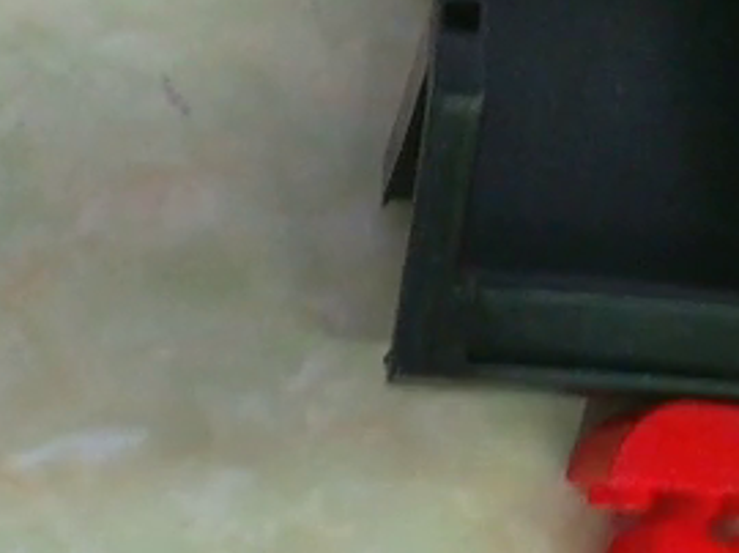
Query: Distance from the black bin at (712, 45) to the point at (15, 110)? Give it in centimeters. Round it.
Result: 18
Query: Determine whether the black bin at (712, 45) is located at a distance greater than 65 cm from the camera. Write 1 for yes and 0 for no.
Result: 0
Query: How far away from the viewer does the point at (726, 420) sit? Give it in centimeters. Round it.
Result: 23
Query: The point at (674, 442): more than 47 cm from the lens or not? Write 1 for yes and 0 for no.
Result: 0
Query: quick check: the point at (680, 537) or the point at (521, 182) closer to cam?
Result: point at (680, 537)
